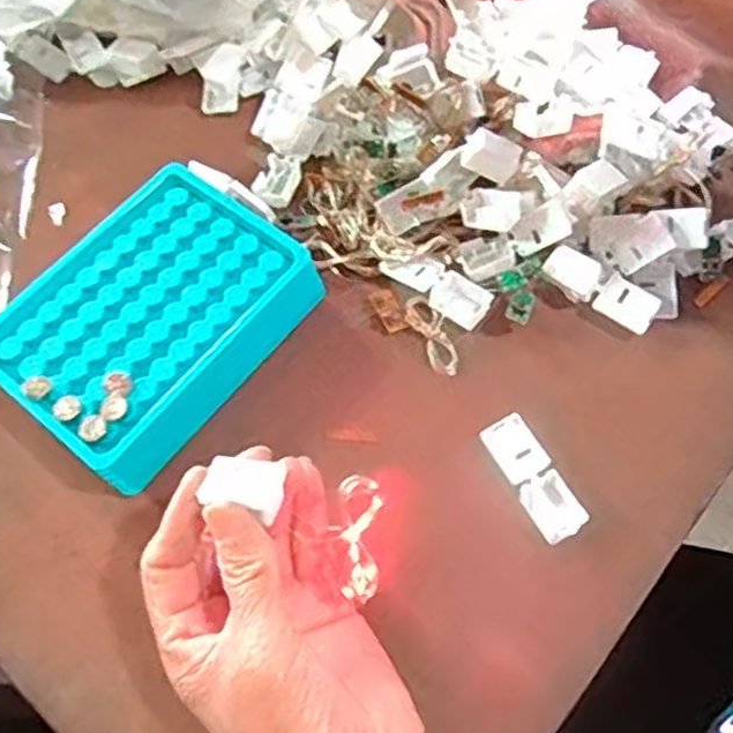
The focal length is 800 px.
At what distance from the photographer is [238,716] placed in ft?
0.87

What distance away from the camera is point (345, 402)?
0.37m

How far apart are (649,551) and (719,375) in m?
0.09

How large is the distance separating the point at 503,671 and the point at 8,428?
247mm

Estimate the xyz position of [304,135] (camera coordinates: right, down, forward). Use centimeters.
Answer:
(-3.4, -12.7, 43.5)

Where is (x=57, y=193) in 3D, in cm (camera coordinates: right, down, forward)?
(-16.9, -9.5, 43.9)

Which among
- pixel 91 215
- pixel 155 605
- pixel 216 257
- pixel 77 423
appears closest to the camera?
pixel 155 605

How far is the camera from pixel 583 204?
1.215 feet

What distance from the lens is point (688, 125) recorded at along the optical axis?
16.28 inches

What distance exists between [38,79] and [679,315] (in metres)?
0.39

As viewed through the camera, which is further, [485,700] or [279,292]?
[279,292]

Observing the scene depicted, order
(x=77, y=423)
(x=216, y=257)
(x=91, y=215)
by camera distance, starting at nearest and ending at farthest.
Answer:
(x=77, y=423) → (x=216, y=257) → (x=91, y=215)

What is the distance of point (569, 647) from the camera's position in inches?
12.65

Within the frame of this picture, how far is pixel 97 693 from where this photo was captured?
1.084 ft

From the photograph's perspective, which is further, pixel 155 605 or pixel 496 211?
pixel 496 211

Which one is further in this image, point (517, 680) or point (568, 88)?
point (568, 88)

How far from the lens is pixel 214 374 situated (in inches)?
14.10

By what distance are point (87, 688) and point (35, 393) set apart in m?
0.12

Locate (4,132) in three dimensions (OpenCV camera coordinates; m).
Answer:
(-0.190, -0.123, 0.422)

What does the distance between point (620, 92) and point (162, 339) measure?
0.25m

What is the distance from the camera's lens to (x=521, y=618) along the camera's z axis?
1.075ft

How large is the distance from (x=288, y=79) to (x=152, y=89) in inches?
3.61

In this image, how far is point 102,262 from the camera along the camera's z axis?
1.255 feet
